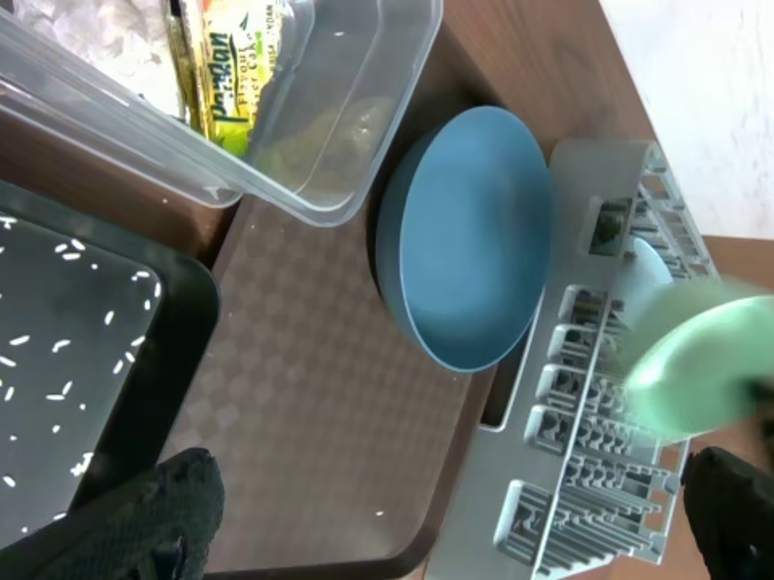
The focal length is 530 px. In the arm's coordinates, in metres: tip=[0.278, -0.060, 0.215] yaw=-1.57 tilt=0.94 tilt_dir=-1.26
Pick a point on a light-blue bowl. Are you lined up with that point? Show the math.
Light-blue bowl: pixel (466, 215)
Going straight down, the gripper lands at: (47, 301)
Error right in the picture ≈ 0.299 m
Error up in the picture ≈ 0.024 m
Picture right, in the arm's axes = (cos(yaw), sin(yaw)) = (cos(-1.57), sin(-1.57)) = (0.001, -1.000)
Picture up, in the arm's axes = (-sin(yaw), cos(yaw)) = (1.000, 0.001)
Move = error right × picture right + error up × picture up = 0.299 × (0.001, -1.000) + 0.024 × (1.000, 0.001) = (0.024, -0.299) m
Goal = tip + move = (0.278, -0.060) + (0.024, -0.299) = (0.302, -0.359) m
Length of the move = √(0.024² + (-0.299)²) = 0.300 m
Lined up (within 0.02 m)? 0.300 ≥ 0.02, so no
